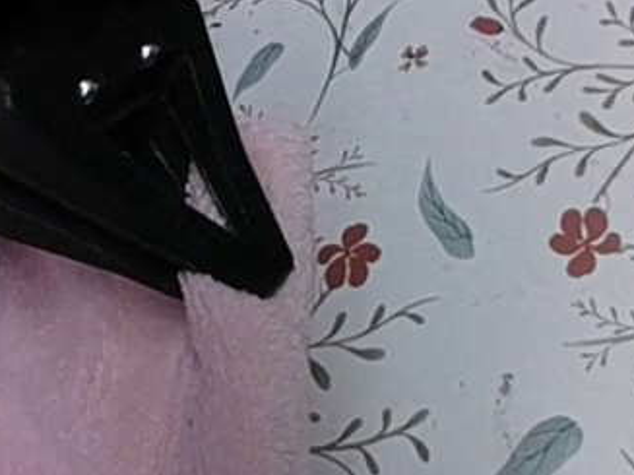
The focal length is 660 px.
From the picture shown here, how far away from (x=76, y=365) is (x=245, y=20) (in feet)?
0.45

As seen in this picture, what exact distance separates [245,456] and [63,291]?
0.258 ft

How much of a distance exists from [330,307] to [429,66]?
0.08 m

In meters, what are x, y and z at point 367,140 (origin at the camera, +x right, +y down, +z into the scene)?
(0.015, -0.029, 0.195)

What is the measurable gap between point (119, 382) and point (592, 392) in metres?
0.12

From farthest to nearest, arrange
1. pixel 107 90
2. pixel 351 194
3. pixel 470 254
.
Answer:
pixel 351 194
pixel 470 254
pixel 107 90

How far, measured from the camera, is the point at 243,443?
148 millimetres

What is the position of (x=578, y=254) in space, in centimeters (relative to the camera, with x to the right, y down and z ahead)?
(6.6, 0.4, 15.7)

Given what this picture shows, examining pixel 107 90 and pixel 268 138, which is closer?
pixel 107 90

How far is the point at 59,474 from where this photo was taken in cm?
16.9

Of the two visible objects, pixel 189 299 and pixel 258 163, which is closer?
pixel 189 299

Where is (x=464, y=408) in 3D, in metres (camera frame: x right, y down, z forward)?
(0.035, 0.041, 0.151)

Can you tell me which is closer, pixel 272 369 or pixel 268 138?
pixel 272 369

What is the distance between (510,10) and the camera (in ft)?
0.65

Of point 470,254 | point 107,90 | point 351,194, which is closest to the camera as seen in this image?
point 107,90

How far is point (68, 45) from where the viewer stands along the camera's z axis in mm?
132

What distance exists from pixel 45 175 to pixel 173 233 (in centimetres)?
3.1

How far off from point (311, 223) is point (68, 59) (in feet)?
0.26

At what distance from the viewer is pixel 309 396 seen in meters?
0.16

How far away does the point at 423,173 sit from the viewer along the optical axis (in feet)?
0.60

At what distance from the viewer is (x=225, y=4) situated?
247 mm

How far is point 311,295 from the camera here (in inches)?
6.81

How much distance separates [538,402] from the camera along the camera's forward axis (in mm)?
146
